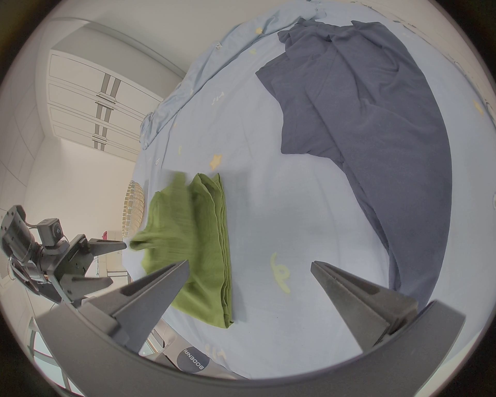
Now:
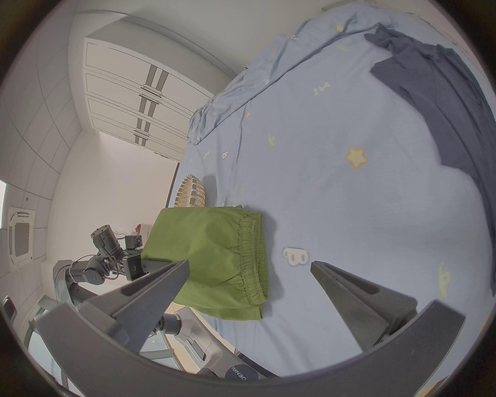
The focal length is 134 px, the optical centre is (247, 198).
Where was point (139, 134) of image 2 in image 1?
[98, 139]
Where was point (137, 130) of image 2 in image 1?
[95, 135]
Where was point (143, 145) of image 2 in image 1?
[102, 149]
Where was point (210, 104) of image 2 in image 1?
[157, 109]
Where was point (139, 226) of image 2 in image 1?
[106, 233]
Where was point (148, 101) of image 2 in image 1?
[103, 107]
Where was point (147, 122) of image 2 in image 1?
[104, 128]
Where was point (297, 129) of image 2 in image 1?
[193, 138]
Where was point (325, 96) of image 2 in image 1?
[217, 106]
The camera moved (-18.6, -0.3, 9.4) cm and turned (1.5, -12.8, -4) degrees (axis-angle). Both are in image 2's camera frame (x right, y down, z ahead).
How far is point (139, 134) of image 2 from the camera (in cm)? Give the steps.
Same point in image 1: (98, 139)
Lens distortion: too large to triangulate
Depth ≈ 150.8 cm
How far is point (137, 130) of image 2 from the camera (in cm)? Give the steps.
Same point in image 1: (95, 135)
Lens distortion: too large to triangulate
Depth ≈ 142.8 cm
